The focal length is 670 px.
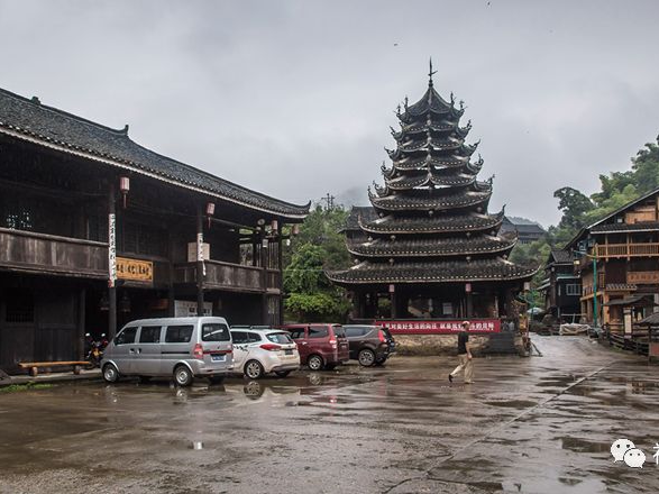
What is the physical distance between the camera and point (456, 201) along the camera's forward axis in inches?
1602

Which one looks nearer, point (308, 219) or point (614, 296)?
point (614, 296)

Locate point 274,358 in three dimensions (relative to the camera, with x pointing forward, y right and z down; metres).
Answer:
(18.58, -1.52, 3.08)

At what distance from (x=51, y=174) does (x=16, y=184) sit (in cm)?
148

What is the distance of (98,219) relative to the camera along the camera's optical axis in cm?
2172

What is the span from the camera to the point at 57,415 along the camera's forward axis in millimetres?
11232

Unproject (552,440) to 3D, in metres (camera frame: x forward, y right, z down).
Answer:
(8.82, 2.91, 2.52)

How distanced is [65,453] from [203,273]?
15.7m

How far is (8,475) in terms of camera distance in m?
6.91

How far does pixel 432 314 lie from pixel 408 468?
34.2 meters

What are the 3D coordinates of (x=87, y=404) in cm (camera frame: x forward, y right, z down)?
(1290, -466, 303)

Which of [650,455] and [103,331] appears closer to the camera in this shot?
[650,455]

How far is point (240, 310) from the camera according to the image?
29210 millimetres

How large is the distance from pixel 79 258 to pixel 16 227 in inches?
84.3

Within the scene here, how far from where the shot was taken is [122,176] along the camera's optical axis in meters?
19.8

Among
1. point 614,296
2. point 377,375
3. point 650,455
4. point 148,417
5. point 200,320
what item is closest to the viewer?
point 650,455

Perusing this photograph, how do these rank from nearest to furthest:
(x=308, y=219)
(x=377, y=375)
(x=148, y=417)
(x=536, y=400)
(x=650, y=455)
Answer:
1. (x=650, y=455)
2. (x=148, y=417)
3. (x=536, y=400)
4. (x=377, y=375)
5. (x=308, y=219)

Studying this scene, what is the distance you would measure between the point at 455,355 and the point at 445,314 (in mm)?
5017

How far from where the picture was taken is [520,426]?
10125mm

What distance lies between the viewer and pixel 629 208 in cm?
5134

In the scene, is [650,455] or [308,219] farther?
[308,219]

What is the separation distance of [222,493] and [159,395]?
8.84m

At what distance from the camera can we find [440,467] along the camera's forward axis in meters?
7.14
